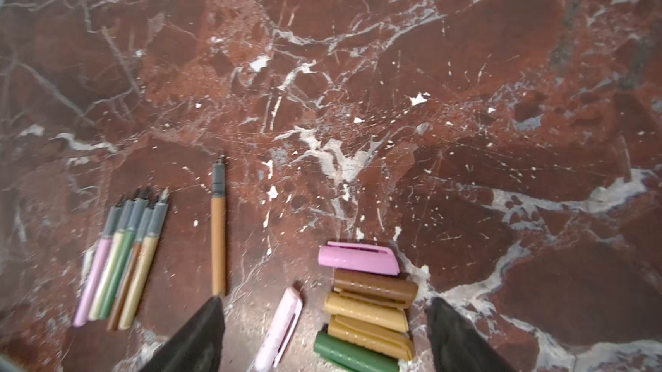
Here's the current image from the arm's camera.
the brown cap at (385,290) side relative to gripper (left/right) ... Right
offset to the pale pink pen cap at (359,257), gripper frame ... Right by 29 mm, down by 58 mm, forward by 78 mm
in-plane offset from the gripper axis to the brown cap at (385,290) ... Right by 45 mm, down by 69 mm
